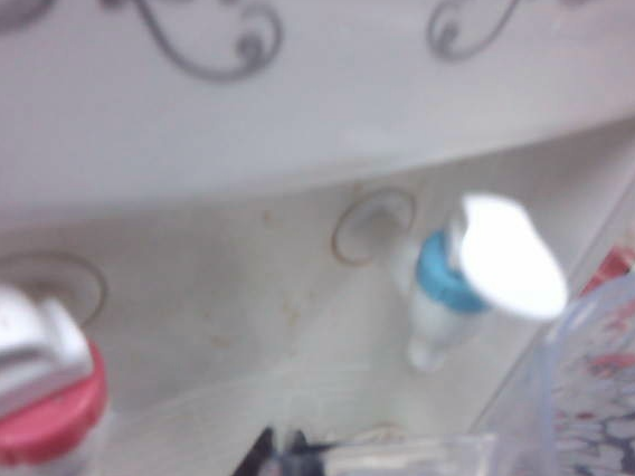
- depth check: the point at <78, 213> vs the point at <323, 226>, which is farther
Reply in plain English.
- Of the point at <78, 213> and the point at <323, 226>, the more distant from the viewpoint is the point at <323, 226>.
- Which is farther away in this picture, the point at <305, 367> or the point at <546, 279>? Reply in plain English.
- Comparing how far the point at <305, 367> and the point at <546, 279> are from the camera, the farther is the point at <305, 367>.
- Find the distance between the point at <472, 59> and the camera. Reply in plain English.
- The camera depth at the point at <472, 59> is 88 mm.
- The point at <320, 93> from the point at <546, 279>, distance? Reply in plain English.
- The straight-line distance between the point at <320, 93> and the point at <546, 279> is 57 mm.
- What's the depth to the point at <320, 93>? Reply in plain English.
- The camera sees the point at <320, 93> at a depth of 79 mm.
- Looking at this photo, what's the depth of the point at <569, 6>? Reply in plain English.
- The depth of the point at <569, 6> is 92 mm.
